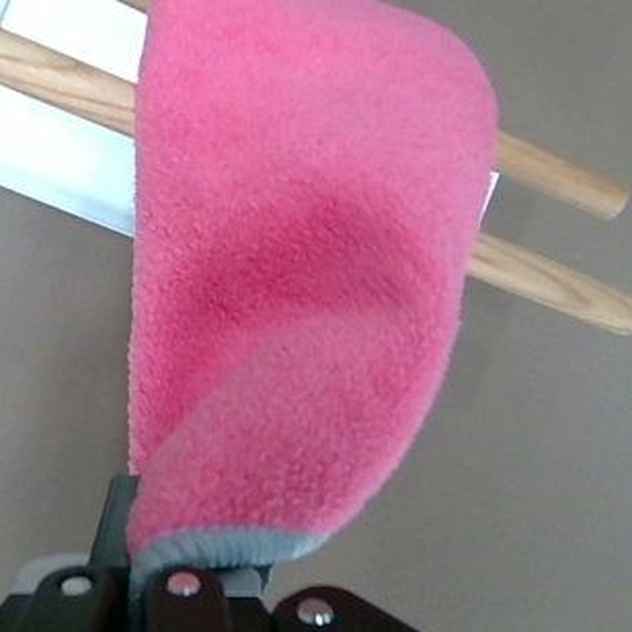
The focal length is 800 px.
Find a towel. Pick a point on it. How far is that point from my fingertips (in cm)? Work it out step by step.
Where the fingertips would meet: pixel (149, 523), depth ~ 16.4 cm
Towel: pixel (319, 122), depth ~ 18.0 cm
Forward = object depth - fingertip depth = 18.0 - 16.4 = 1.6 cm
Right of the fingertips ~ 3.7 cm
Down from the fingertips ~ -8.5 cm
Total distance = sqrt(forward**2 + right**2 + down**2) = sqrt(1.6**2 + 3.7**2 + (-8.5)**2) = 9.4 cm
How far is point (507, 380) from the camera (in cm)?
39.4
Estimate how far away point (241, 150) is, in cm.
17.6
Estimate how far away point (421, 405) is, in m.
0.143
